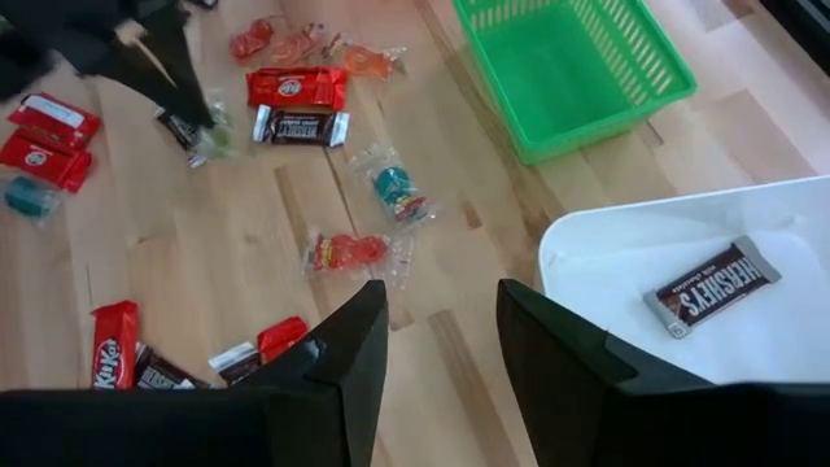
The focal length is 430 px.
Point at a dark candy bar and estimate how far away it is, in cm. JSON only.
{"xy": [735, 273], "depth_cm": 26.0}
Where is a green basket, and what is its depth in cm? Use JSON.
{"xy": [584, 66], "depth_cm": 32.4}
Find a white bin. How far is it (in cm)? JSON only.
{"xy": [617, 251], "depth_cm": 27.8}
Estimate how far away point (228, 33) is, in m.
0.39
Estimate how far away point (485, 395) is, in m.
0.27
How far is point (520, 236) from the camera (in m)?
0.30
